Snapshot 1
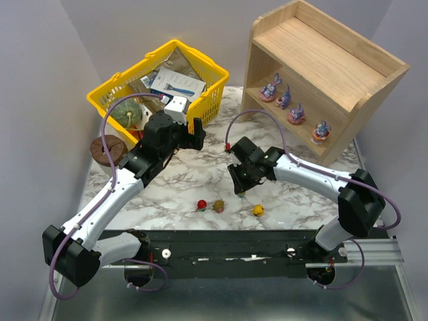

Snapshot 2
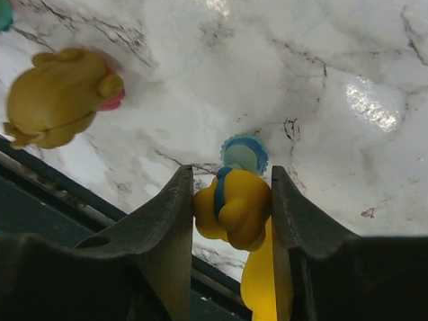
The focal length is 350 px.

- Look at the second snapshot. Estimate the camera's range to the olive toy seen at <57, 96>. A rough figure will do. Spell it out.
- one hundred forty-seven millimetres
